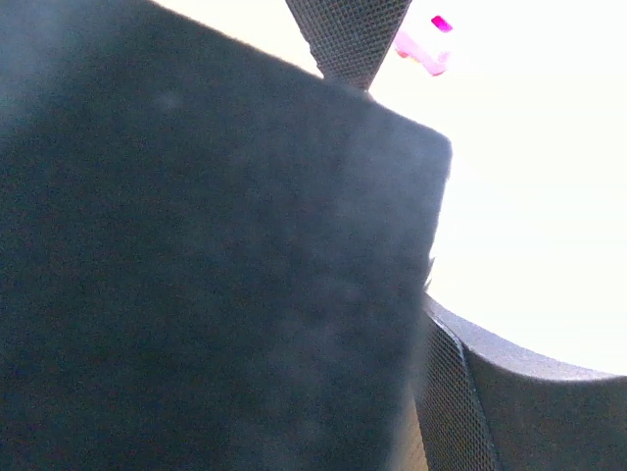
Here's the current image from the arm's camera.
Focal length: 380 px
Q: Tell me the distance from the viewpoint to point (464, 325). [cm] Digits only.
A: 9.9
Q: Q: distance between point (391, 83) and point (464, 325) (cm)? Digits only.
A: 16.2
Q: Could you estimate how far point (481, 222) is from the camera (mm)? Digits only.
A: 173
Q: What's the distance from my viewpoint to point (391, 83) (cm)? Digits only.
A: 21.7
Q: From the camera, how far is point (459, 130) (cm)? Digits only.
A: 20.0
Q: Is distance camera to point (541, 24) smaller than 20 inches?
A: yes
